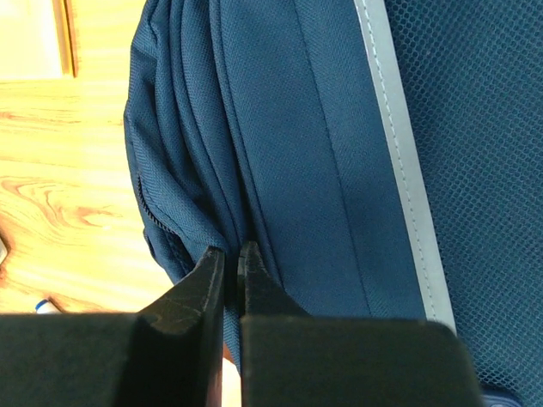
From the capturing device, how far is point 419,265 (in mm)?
157

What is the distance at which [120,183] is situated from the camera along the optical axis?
287 mm

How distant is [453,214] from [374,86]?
64 mm

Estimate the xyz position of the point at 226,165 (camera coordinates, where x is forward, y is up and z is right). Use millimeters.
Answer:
(150, 16, -19)

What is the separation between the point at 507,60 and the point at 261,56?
92 mm

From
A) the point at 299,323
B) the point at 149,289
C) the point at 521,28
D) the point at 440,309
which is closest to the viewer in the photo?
the point at 299,323

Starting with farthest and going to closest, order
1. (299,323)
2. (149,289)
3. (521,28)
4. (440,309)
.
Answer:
(149,289)
(440,309)
(521,28)
(299,323)

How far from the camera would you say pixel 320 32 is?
145 mm

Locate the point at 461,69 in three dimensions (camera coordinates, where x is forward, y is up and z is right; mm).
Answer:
(145, 51, 73)

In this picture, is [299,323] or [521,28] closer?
[299,323]

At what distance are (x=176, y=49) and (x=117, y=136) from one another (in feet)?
0.485

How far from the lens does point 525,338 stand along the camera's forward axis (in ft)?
0.542

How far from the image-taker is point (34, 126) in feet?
1.001

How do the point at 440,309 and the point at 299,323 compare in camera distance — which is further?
the point at 440,309

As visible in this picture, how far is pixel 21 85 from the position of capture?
298mm

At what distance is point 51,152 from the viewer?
30.5cm

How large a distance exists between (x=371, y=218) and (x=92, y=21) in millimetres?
241

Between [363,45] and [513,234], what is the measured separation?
98mm

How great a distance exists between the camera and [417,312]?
16.2cm

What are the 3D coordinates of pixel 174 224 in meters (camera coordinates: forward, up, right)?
(0.142, -0.008, -0.038)

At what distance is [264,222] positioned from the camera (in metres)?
0.162

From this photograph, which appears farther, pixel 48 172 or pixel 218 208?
pixel 48 172

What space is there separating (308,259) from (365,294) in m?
0.030
